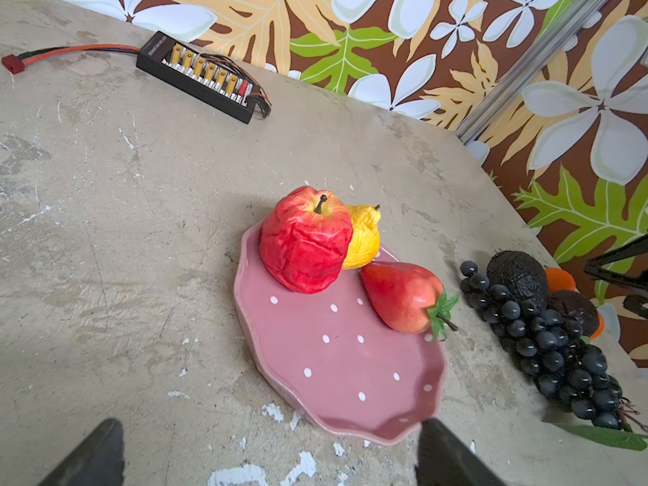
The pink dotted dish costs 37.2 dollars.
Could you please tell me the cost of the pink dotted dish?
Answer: 37.2 dollars
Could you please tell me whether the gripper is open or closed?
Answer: The gripper is open.
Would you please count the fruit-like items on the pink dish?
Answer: There are three fruit-like items on the pink dish.
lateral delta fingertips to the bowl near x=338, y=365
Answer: right 2.0 inches
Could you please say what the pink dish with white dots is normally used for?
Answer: It is normally used for holding or serving food.
